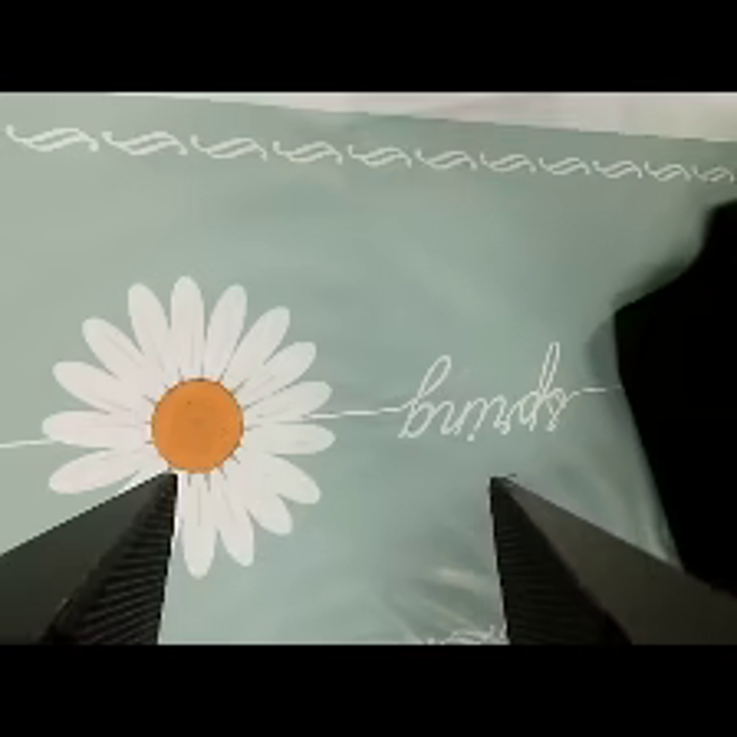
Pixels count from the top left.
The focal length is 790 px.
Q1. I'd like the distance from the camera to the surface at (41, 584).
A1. The camera is 8.3 cm from the surface at (41, 584).

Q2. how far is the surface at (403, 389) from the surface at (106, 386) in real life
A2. Looks like 13.1 cm.

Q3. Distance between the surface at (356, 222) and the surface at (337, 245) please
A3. I get 1.4 cm.

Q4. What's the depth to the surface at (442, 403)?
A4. Depth: 36.9 cm.

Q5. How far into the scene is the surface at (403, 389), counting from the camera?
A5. Approximately 36.0 cm.

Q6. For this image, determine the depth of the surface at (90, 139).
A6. The camera is 30.0 cm from the surface at (90, 139).

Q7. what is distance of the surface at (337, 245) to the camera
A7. Close to 34.4 cm.

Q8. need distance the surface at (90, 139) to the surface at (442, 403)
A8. About 18.8 cm apart.

